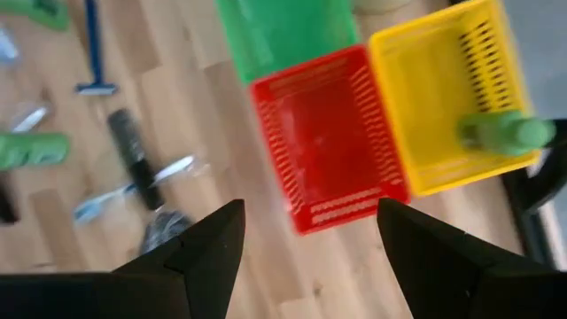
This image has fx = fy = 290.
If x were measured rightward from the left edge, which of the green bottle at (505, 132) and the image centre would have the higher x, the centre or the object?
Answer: the object
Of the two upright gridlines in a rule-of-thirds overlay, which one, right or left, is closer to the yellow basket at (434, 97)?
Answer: right
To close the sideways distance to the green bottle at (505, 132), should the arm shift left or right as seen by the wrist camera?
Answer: right
